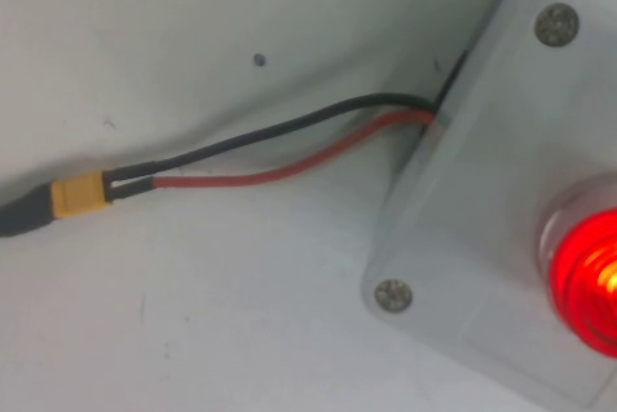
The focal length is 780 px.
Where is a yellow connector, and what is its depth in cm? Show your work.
Pixel: (79, 194)
Edge pixels: (51, 201), (104, 189)
Span in pixels = sqrt((104 - 51)^2 + (201 - 189)^2) = 54 px
Physical span: about 1.5 cm
Depth = focal length * physical span / span in pixels = 780 * 1.5 / 54 = 21.7 cm
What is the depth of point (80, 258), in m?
0.227
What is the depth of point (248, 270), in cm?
22.3
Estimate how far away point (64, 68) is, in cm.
21.2
